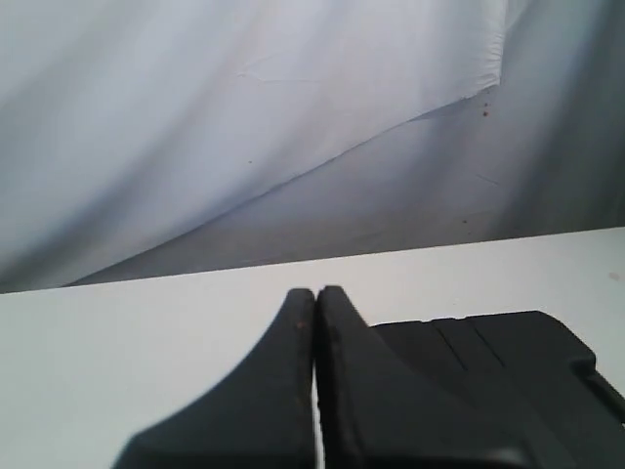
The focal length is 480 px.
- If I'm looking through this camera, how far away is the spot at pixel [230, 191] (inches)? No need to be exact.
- About 36 inches.
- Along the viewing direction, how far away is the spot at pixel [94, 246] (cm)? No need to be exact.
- About 86 centimetres.
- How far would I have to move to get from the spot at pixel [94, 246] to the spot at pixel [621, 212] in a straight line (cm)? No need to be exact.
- About 123 centimetres.
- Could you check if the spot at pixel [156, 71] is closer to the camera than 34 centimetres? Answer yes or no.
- No.
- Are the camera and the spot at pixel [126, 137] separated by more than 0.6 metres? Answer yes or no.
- Yes.
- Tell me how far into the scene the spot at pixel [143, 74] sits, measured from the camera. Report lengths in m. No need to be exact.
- About 0.76 metres.
